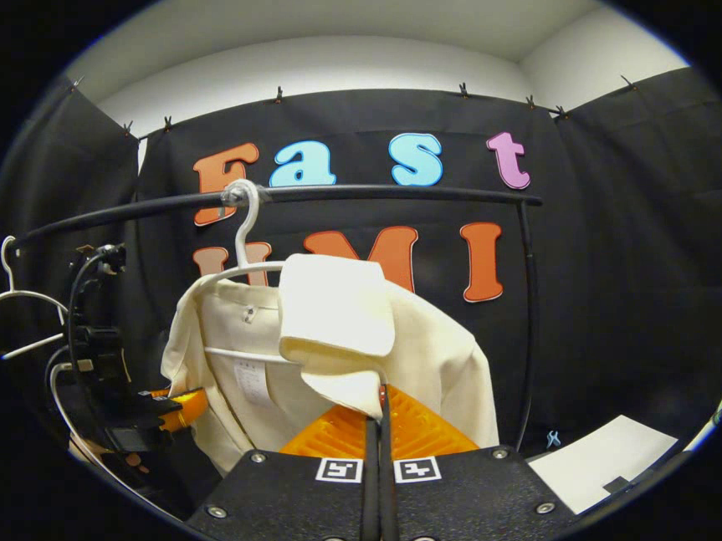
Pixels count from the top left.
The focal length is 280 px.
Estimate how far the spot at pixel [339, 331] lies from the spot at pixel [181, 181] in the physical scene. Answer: Roughly 116.8cm in a straight line.
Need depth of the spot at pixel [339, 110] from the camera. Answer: 92.1cm, roughly.
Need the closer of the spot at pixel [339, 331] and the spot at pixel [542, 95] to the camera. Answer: The spot at pixel [339, 331] sits closer.
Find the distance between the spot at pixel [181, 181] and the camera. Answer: About 90.3cm from the camera.
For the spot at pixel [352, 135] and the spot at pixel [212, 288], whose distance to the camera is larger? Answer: I'd go with the spot at pixel [352, 135].
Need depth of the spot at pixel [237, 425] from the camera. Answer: 27.4cm.
